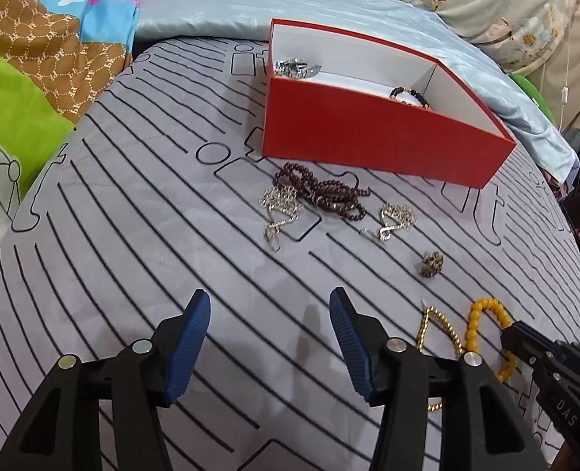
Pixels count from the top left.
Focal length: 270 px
Is the spot at pixel (108, 408) nearer to the camera than the spot at pixel (74, 290), or the other way round?
[A] the spot at pixel (108, 408)
[B] the spot at pixel (74, 290)
A
Is the spot at pixel (81, 269) nearer to the camera than the spot at pixel (263, 186), or the other way round?
[A] the spot at pixel (81, 269)
[B] the spot at pixel (263, 186)
A
Is the spot at pixel (209, 205) nearer to the camera than the spot at pixel (303, 53), or the other way round?
[A] the spot at pixel (303, 53)
[B] the spot at pixel (209, 205)
B
How far is the spot at pixel (269, 244) from where the picture was taken?
[A] 0.11 m
[B] 0.16 m
B
Determine the distance from the spot at pixel (81, 269) to the spot at pixel (303, 53).
[A] 0.99 m
[B] 0.32 m
[C] 0.18 m
[D] 0.56 m
B
what's the real distance the spot at pixel (108, 408) to the spot at pixel (263, 186)
[A] 0.37 m
[B] 1.75 m
[C] 0.17 m
[D] 0.80 m
C
